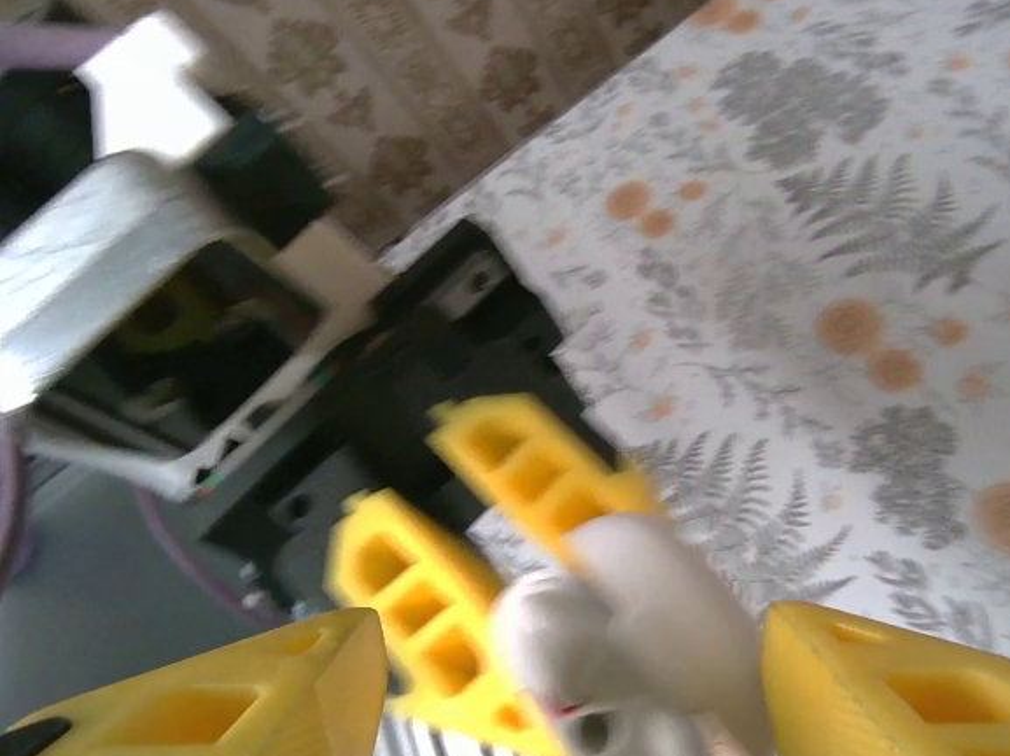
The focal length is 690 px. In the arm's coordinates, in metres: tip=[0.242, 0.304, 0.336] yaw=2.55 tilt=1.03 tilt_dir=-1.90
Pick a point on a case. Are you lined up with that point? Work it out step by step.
Case: at (674, 595)
Going straight down, the gripper lands at: (606, 649)
Gap right in the image ≈ 0.012 m
Gap up in the image ≈ 0.007 m
Image right, in the arm's axes = (cos(yaw), sin(yaw)) = (cos(2.55), sin(2.55)) = (-0.830, 0.558)
Image up, in the arm's axes = (-sin(yaw), cos(yaw)) = (-0.558, -0.830)
Move = gap right * image right + gap up * image up = 0.012 * (-0.830, 0.558) + 0.007 * (-0.558, -0.830) = (-0.014, 0.001) m
New position = tip + move = (0.242, 0.304) + (-0.014, 0.001) = (0.228, 0.305) m
Length of the move = sqrt((-0.014)^2 + 0.001^2) = 0.014 m
Lined up (within 0.02 m)? 0.014 < 0.02, so yes
